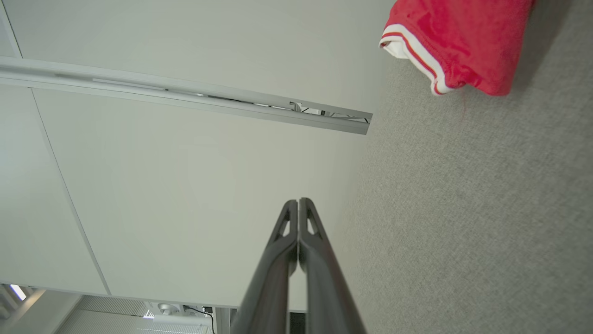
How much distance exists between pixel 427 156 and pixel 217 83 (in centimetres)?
62.8

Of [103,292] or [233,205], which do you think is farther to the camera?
[103,292]

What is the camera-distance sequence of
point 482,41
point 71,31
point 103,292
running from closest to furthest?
point 482,41, point 71,31, point 103,292

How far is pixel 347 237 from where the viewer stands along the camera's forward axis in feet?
1.365

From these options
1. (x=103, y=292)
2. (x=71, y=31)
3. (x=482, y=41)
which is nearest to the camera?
(x=482, y=41)

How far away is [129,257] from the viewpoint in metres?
0.947

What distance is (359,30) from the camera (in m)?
0.587

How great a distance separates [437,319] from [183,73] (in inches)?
30.28

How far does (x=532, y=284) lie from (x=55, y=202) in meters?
1.233

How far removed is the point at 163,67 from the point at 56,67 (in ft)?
1.072

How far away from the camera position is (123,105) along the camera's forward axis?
68.0 cm

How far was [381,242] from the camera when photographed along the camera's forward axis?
281mm

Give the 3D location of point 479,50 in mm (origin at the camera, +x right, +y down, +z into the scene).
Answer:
(113, -82, 135)

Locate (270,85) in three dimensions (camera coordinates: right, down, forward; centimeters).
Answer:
(-7.4, -28.7, 66.1)

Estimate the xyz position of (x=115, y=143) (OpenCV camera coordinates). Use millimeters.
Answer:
(-586, -135, 730)

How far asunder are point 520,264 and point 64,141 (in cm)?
109.3

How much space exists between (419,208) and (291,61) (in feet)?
1.854

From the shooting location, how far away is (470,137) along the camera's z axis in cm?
16.9

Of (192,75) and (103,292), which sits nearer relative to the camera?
(192,75)

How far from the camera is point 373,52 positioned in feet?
2.003

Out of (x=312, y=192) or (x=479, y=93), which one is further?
(x=312, y=192)

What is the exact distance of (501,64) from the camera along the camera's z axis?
0.418 feet

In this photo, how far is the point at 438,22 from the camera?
171mm
